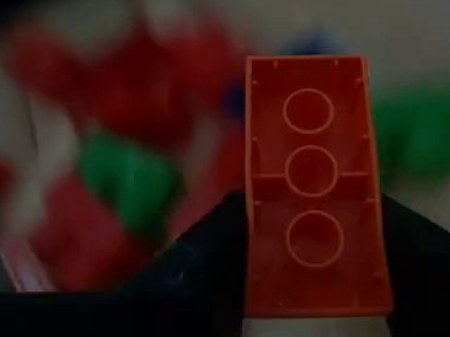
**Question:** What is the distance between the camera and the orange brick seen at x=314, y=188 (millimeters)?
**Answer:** Its depth is about 96 millimeters.

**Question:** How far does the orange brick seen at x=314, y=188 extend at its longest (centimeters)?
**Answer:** Around 6.2 centimeters long.

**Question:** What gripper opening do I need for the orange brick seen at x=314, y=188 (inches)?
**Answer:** About 1.2 inches.

